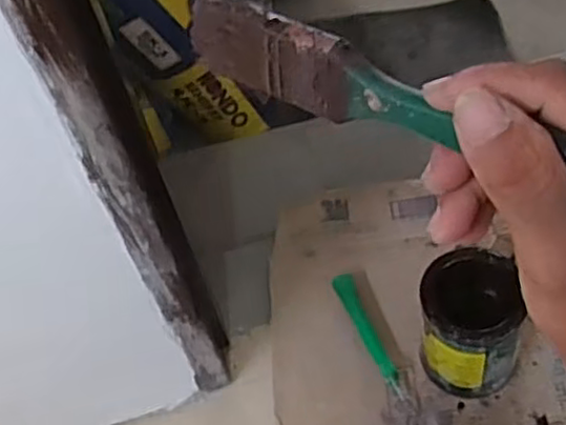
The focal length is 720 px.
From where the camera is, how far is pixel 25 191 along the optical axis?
78.3 centimetres

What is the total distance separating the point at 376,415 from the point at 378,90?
569 mm

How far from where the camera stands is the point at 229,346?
860 millimetres

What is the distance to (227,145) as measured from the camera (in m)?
1.244

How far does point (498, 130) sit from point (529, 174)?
0.055ft

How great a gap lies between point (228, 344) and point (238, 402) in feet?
0.235

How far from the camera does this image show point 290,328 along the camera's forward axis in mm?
849

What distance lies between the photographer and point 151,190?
0.597m

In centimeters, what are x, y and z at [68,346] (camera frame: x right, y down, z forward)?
(-22.4, 14.1, 80.7)

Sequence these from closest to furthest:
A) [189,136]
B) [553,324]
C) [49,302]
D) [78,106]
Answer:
[553,324] < [78,106] < [49,302] < [189,136]

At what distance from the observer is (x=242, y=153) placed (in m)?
1.253

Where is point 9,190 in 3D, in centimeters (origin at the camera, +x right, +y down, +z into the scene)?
(-27.7, -2.4, 77.8)

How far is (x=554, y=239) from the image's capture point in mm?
219

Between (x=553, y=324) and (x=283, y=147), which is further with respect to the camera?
(x=283, y=147)

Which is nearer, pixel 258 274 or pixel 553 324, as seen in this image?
pixel 553 324

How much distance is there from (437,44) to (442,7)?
5.23 inches

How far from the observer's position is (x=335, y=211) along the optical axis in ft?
3.092

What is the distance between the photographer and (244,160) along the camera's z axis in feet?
4.102

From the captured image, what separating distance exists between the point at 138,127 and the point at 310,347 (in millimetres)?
377

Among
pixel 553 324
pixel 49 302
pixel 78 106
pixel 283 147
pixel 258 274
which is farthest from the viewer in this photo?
pixel 283 147

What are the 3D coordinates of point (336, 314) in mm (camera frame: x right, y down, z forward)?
(64, 117, 844)

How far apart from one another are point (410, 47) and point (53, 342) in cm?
101.3

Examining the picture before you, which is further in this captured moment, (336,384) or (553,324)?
(336,384)
